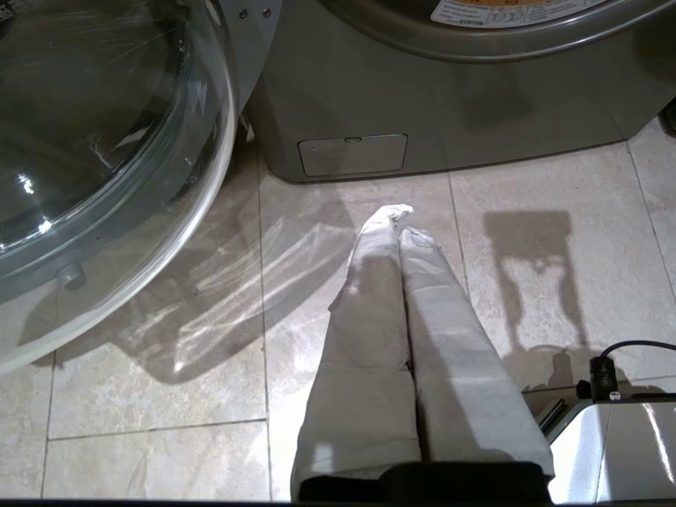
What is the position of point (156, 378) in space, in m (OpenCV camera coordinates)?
(-0.280, 0.193, 0.722)

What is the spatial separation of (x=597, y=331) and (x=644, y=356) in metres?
0.077

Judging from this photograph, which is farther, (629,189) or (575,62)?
(629,189)

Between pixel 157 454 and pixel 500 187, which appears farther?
pixel 500 187

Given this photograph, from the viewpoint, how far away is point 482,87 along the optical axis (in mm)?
587

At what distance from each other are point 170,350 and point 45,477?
0.811 ft

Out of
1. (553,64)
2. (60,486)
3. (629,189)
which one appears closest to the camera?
(553,64)

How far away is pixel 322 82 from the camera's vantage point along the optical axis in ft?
1.794

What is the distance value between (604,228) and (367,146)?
42.9 centimetres

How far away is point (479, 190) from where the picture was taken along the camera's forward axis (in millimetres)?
801

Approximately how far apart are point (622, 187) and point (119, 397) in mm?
900

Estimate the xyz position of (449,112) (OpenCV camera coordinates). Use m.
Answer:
(0.153, -0.194, 0.635)

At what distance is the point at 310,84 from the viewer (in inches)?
21.58

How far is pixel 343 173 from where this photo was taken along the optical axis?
2.559ft

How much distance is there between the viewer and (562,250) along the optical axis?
0.758 metres

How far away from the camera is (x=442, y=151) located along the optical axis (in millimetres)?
735

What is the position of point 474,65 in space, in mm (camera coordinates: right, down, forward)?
(161, -223, 544)

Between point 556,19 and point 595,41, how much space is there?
5.4cm

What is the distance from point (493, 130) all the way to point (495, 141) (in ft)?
0.129

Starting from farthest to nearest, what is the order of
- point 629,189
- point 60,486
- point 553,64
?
point 629,189 → point 60,486 → point 553,64

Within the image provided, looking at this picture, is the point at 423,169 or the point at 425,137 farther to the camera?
the point at 423,169

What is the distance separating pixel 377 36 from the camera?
0.482 metres

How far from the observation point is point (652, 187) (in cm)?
78.6
